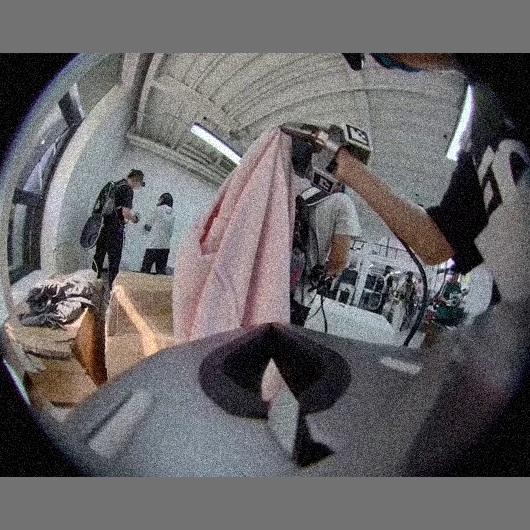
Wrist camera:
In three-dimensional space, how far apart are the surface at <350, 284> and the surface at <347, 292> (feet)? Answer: 1.3 feet
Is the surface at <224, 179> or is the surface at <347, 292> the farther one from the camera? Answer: the surface at <347, 292>
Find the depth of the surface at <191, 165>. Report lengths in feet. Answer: 6.1 feet
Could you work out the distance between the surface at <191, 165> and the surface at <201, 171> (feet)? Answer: 0.8 feet
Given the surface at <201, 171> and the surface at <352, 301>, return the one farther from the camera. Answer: the surface at <352, 301>
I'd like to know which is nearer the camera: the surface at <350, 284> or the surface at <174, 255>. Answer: the surface at <174, 255>
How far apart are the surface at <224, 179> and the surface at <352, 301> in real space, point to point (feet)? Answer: 15.7 feet
